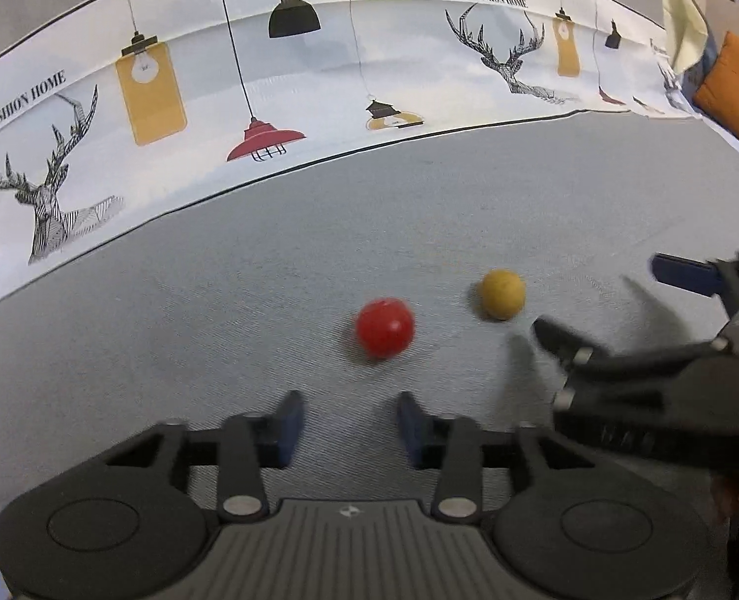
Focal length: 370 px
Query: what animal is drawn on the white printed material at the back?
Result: a deer with antlers
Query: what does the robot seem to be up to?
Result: probably picking up small round items
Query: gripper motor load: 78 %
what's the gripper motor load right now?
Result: 78 %
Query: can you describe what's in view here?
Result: a black two-fingered gripper is pointed at a grey surface with a small red round item and a small yellow round item on it. another dark gripper-like device reaches in from the right. behind them is a white printed strip, with a bit of something orange in the top right corner.
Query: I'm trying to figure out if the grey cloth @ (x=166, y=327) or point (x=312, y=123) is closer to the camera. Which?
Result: The grey cloth @ (x=166, y=327).
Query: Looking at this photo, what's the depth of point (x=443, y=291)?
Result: 0.218m.
